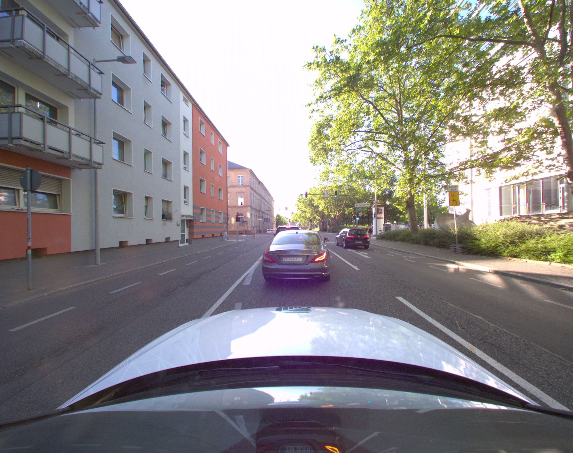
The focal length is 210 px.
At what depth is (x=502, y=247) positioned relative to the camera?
8983 millimetres

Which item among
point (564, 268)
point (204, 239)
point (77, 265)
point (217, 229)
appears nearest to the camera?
point (564, 268)

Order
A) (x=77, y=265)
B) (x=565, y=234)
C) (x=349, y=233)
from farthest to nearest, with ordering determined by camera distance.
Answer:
(x=349, y=233) > (x=77, y=265) > (x=565, y=234)

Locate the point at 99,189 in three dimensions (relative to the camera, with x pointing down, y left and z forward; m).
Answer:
(-1.58, 8.45, 9.49)

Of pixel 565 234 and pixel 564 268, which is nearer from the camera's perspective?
pixel 564 268

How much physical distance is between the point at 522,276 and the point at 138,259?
15.1m

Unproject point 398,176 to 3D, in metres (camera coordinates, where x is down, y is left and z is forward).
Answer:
(-3.72, -8.25, 16.45)

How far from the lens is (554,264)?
23.5 ft

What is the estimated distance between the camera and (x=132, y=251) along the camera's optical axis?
37.9ft

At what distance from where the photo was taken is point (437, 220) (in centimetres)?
1415

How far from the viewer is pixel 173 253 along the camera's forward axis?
513 inches

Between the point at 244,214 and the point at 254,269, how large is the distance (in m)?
37.9

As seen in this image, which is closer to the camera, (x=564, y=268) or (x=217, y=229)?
(x=564, y=268)

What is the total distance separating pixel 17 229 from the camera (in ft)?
21.7

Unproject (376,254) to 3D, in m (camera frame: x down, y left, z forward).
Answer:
(1.59, -4.75, 11.88)

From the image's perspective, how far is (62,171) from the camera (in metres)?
7.95

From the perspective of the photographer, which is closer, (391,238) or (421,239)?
(421,239)

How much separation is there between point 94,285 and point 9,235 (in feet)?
9.91

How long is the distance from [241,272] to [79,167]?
7.56 m

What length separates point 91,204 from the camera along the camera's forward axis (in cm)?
908

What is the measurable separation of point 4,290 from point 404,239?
66.5 ft

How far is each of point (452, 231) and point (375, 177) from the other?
10436 millimetres

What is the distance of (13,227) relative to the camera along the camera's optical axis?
6.54m
